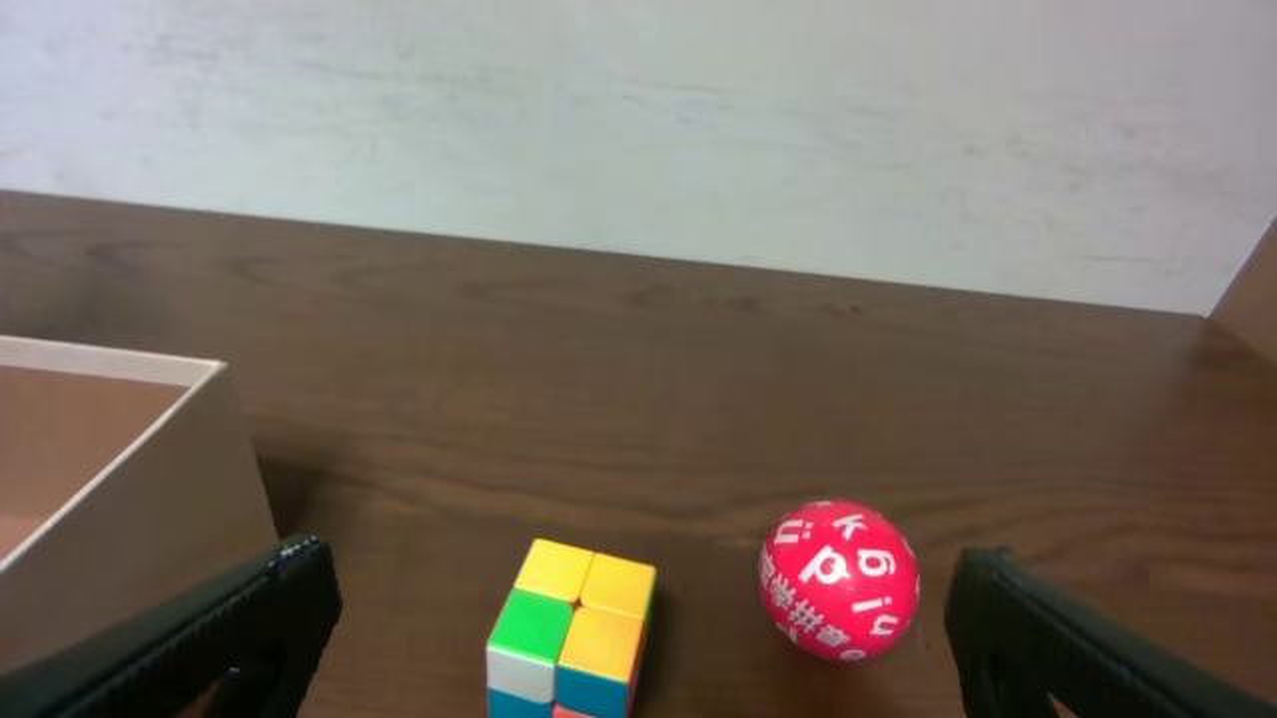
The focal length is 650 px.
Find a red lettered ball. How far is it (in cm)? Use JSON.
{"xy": [841, 581], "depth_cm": 24.1}
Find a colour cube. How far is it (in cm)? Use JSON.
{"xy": [565, 645], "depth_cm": 21.2}
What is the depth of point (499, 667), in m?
0.212
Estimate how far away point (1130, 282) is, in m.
0.607
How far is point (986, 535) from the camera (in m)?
0.345
